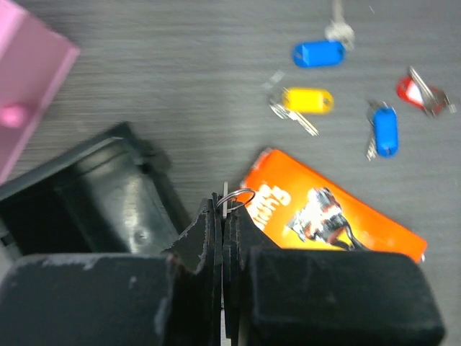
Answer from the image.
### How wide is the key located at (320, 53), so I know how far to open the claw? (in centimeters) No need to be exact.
approx. 2 centimeters

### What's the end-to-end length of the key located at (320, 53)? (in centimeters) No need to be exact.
approx. 5 centimeters

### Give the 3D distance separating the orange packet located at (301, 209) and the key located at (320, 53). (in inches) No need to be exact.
approx. 6 inches

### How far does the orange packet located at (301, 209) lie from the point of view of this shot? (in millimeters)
approx. 257 millimeters

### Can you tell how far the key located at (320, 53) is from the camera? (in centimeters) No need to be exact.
approx. 26 centimeters

